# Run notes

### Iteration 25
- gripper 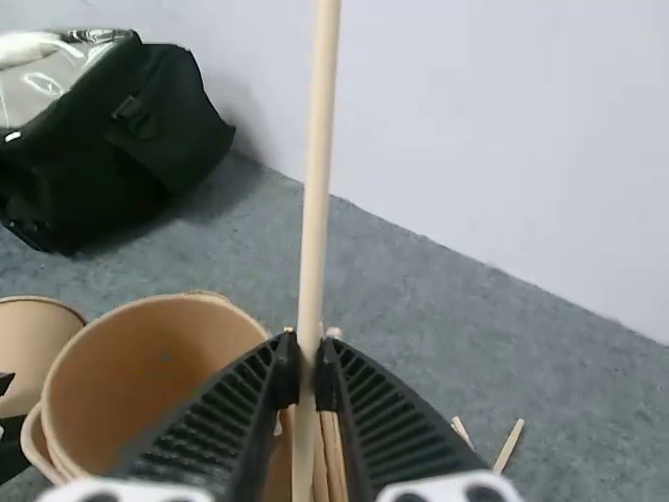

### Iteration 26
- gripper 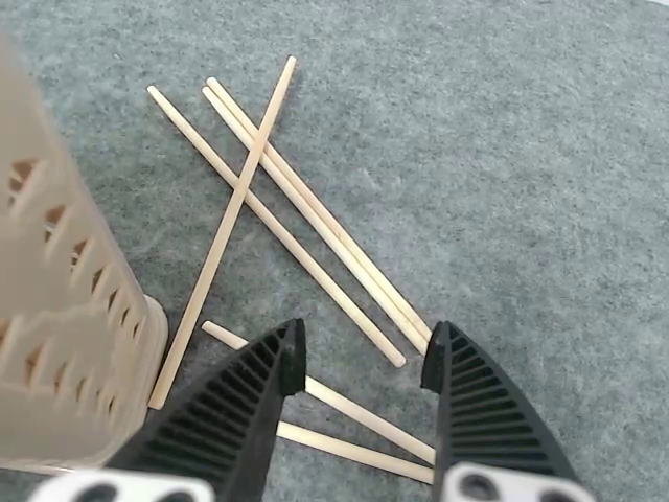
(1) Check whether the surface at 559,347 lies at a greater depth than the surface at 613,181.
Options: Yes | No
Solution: No
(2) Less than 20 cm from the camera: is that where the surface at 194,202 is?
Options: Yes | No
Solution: No
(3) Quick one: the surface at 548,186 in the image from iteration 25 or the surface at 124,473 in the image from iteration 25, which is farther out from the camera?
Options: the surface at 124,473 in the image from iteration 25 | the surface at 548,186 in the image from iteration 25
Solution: the surface at 548,186 in the image from iteration 25
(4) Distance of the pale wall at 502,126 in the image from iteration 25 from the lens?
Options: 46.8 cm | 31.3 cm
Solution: 46.8 cm
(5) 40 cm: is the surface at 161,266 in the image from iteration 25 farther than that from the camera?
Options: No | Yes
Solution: Yes
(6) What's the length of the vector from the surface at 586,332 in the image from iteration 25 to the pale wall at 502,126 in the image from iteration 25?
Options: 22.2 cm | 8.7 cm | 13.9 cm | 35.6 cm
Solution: 22.2 cm
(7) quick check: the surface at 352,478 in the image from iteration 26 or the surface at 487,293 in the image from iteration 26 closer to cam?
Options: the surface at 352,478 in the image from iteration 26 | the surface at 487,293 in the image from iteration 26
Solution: the surface at 352,478 in the image from iteration 26
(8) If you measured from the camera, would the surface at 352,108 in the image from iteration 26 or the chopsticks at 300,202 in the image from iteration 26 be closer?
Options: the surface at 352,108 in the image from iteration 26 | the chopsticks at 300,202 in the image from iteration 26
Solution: the chopsticks at 300,202 in the image from iteration 26
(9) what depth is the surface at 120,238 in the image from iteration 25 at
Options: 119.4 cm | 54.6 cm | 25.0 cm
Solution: 54.6 cm
